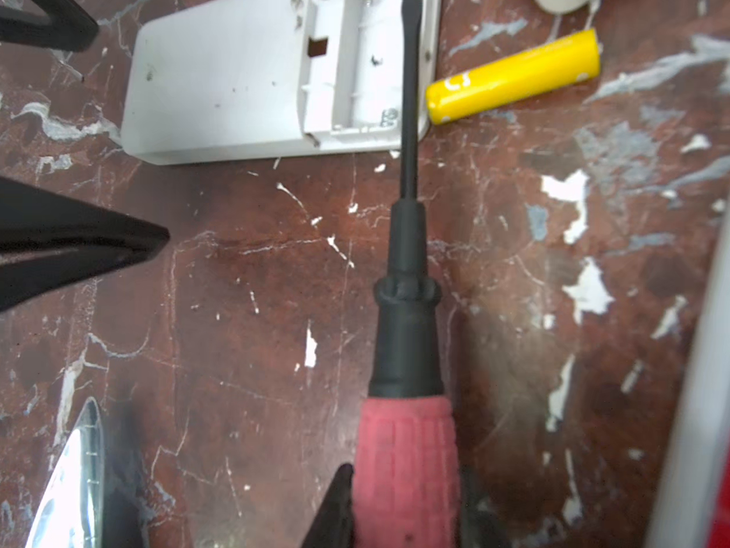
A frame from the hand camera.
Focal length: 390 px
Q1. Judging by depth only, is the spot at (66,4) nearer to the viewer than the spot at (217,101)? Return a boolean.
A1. false

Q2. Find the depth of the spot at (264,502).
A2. roughly 134 mm

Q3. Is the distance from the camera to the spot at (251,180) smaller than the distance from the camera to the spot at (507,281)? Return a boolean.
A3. false

